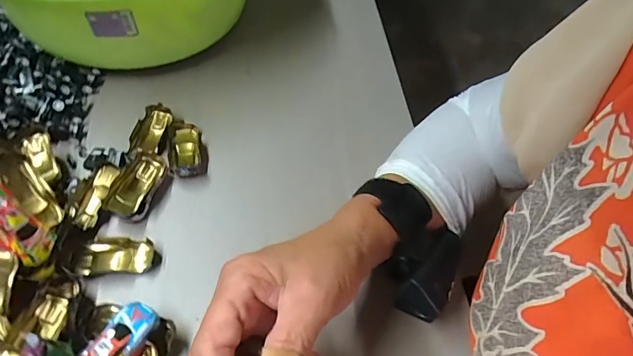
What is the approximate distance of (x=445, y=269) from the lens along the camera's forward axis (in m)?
0.302

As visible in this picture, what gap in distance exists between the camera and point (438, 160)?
0.331 meters

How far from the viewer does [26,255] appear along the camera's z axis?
300 millimetres

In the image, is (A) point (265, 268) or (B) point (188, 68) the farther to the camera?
(B) point (188, 68)

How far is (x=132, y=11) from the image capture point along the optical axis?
1.251 ft

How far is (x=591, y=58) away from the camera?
0.764ft

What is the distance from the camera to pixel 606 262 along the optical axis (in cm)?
20.8

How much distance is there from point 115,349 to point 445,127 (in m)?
0.301

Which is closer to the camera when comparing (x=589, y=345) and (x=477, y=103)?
(x=589, y=345)

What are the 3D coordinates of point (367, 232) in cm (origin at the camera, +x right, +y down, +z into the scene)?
(3.2, 3.4, 26.3)

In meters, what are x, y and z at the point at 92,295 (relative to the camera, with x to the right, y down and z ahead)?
(-0.175, 0.092, 0.329)

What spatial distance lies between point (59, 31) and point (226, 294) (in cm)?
33.1

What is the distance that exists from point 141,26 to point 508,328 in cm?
39.2

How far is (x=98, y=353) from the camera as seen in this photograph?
0.272 m

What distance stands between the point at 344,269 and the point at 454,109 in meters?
0.215

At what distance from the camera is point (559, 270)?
229 mm

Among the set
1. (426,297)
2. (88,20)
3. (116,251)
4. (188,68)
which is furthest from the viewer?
(188,68)

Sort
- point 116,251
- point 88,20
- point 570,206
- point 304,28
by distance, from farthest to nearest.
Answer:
point 304,28, point 88,20, point 116,251, point 570,206

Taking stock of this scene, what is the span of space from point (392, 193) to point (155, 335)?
191mm

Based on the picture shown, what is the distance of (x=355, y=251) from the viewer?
246 millimetres

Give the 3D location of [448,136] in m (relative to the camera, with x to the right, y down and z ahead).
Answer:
(0.111, -0.035, 0.353)

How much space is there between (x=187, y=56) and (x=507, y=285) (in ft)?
1.292

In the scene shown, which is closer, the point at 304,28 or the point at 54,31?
the point at 54,31
